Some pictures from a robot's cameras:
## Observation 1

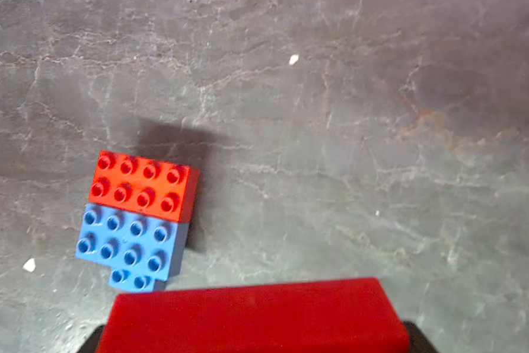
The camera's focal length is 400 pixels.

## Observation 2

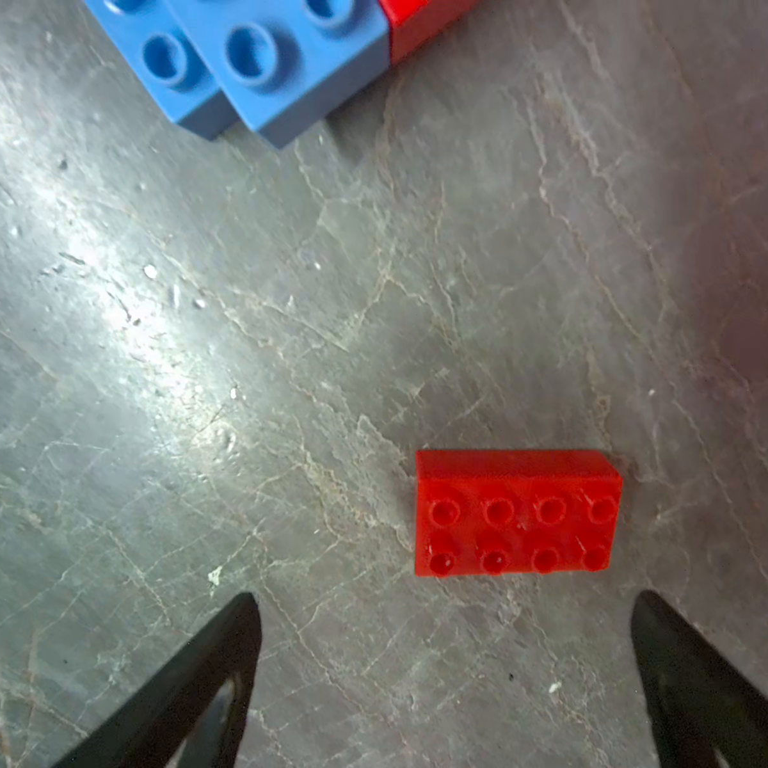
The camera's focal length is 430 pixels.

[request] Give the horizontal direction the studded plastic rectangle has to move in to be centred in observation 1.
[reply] right
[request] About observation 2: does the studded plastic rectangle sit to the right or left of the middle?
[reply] right
